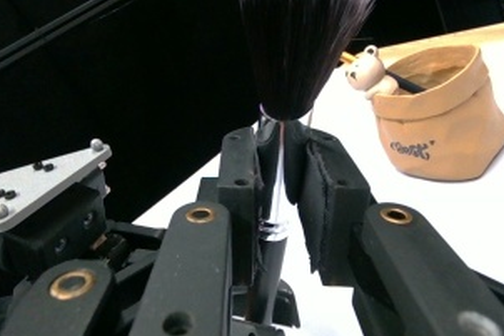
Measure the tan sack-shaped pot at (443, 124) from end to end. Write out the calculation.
Real size ≈ 10.1 cm
Edge pixels: (415, 53), (462, 178)
Size in the image = sqrt((462 - 415)^2 + (178 - 53)^2) = 134 px
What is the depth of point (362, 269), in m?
0.071
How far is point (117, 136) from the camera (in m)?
0.933
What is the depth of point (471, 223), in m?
0.221
